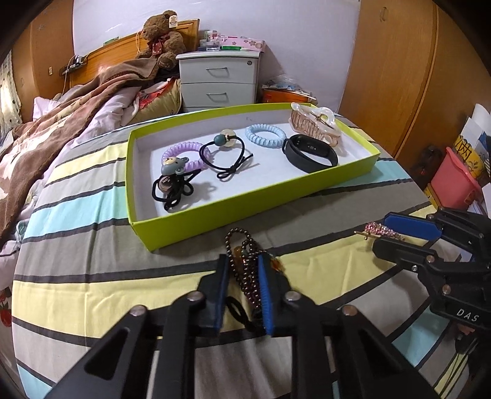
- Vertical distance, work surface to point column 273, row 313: 4 cm
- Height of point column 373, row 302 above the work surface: 0 cm
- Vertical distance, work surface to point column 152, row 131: 2 cm
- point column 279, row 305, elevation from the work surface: 4 cm
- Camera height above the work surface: 12 cm
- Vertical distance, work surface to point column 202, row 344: 0 cm
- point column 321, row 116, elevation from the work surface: 3 cm
